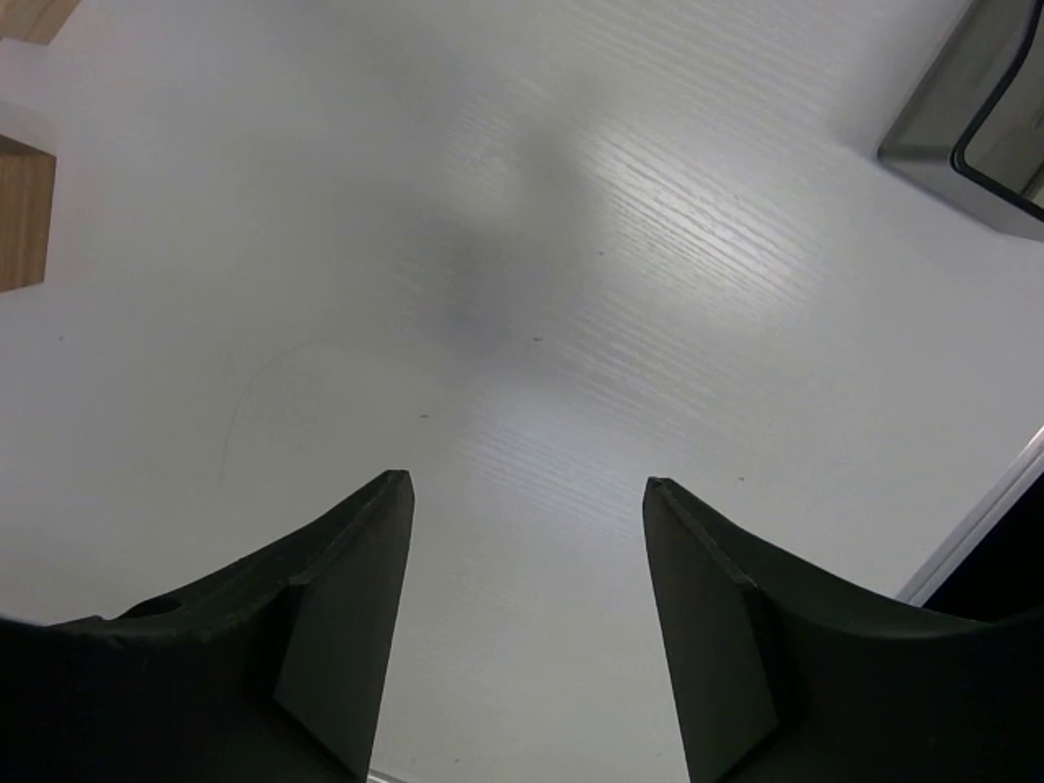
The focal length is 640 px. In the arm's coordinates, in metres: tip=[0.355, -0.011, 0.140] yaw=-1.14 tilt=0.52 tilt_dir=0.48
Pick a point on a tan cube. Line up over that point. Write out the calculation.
Tan cube: pixel (26, 170)
Spot straight below the gripper: (532, 333)
Gap right in the image ≈ -0.210 m
Gap up in the image ≈ 0.072 m
Image right, in the arm's axes = (cos(yaw), sin(yaw)) = (cos(-1.14), sin(-1.14)) = (0.418, -0.909)
Image up, in the arm's axes = (-sin(yaw), cos(yaw)) = (0.909, 0.418)
Move = gap right · image right + gap up · image up = -0.210 · (0.418, -0.909) + 0.072 · (0.909, 0.418) = (-0.022, 0.221) m
Target = tip + move = (0.355, -0.011) + (-0.022, 0.221) = (0.333, 0.210) m
Distance to move = √((-0.022)² + 0.221²) = 0.222 m
Lined up to begin with (within 0.02 m)? 0.222 ≥ 0.02, so no
